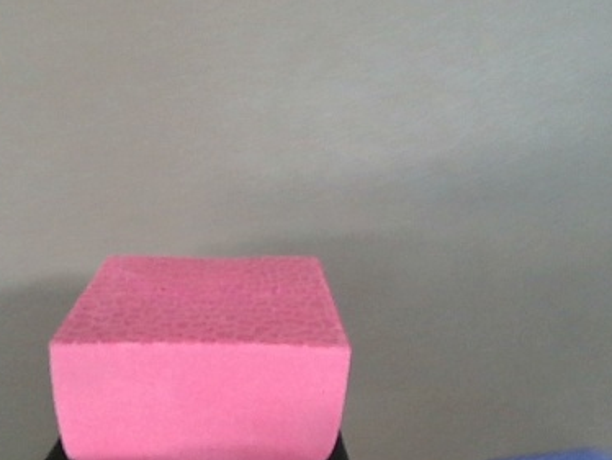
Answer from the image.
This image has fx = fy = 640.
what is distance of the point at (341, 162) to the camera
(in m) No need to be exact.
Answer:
0.27 m
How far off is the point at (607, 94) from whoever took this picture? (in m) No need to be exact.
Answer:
0.31 m
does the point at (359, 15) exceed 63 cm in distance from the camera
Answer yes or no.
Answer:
no
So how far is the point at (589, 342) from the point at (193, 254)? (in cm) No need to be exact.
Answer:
19 cm
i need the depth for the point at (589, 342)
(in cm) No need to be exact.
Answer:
31 cm
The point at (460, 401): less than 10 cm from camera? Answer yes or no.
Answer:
no
